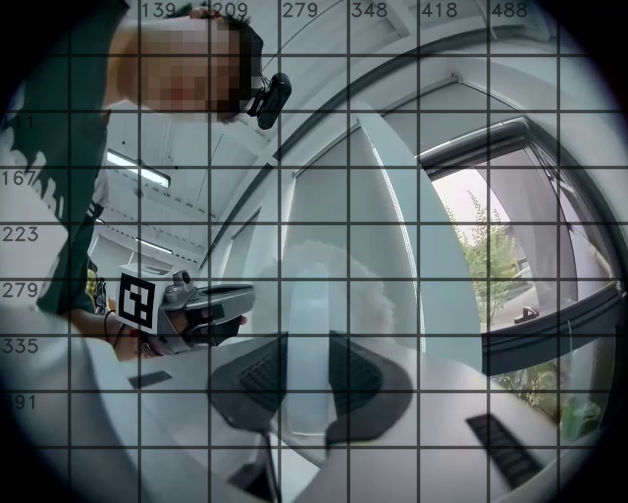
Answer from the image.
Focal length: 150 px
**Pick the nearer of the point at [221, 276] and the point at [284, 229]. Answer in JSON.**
{"estimate": "point at [284, 229]"}

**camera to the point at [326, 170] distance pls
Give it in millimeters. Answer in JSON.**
{"estimate_mm": 993}

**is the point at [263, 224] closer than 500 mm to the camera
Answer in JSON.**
{"estimate": false}

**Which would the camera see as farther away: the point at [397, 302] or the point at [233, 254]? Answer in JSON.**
{"estimate": "point at [233, 254]"}

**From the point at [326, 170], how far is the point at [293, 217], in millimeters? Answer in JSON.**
{"estimate_mm": 420}

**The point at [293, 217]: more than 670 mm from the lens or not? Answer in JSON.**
{"estimate": true}

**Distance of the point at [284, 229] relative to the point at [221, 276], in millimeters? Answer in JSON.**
{"estimate_mm": 1861}

